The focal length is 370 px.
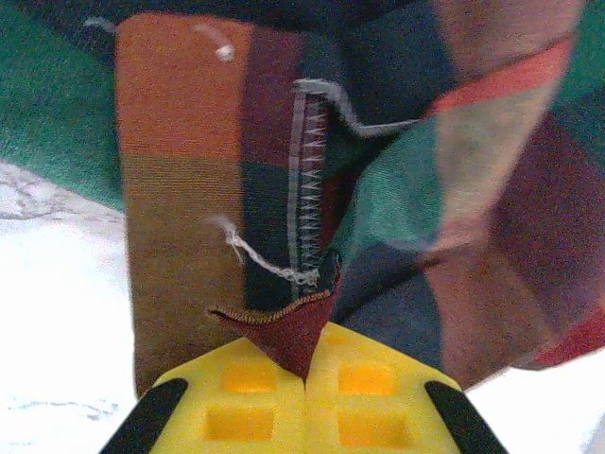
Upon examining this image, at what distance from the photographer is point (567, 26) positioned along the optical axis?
0.357 feet

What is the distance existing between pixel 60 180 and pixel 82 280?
0.034 meters

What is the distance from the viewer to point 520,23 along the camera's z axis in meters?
0.105

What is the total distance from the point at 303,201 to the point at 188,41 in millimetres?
50

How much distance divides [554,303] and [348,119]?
0.378 ft

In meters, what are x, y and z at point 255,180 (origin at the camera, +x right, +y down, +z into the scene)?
(-0.012, -0.012, 0.097)

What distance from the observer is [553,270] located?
148 mm

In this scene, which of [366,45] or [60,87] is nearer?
[60,87]

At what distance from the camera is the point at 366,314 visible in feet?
0.387

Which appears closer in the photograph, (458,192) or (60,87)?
(60,87)

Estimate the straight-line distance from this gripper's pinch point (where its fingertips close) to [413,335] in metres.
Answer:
0.047

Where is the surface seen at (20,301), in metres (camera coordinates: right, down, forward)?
(-0.080, 0.022, 0.104)

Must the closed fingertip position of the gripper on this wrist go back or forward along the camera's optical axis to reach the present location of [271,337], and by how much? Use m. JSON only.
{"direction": "back", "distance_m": 0.027}

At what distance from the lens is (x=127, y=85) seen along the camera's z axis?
0.087 m

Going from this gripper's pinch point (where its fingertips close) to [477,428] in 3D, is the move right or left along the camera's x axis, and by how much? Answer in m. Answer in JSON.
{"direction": "right", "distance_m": 0.024}

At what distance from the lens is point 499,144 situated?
115 mm

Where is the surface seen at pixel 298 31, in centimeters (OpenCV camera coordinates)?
(-0.1, -5.5, 10.5)

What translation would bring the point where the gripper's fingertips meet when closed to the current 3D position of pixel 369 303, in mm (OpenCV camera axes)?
(21, -4, 25)

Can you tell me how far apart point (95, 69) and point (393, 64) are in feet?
0.259

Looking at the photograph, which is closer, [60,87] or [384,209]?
[60,87]

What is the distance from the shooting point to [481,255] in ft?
0.481

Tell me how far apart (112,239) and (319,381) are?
0.268ft

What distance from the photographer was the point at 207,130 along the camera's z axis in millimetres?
92

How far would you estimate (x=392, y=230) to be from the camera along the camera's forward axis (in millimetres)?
113

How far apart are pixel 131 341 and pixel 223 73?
0.300ft
